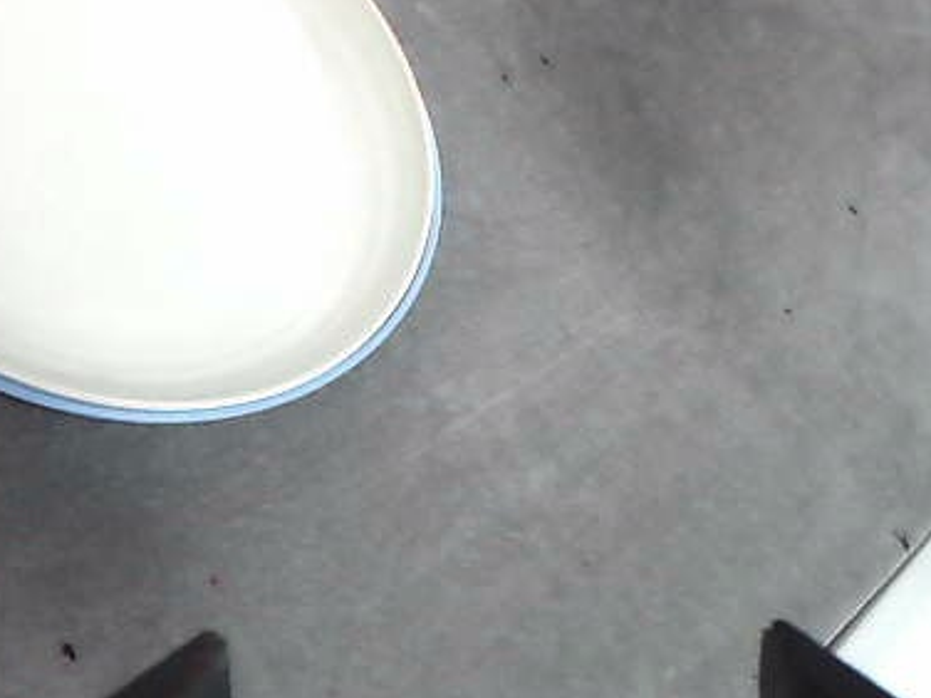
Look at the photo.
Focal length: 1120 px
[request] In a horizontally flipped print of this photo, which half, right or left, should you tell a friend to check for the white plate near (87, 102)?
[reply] right
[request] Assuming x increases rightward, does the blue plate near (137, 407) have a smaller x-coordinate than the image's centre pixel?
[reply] yes
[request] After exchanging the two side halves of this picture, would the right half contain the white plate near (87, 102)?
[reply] yes
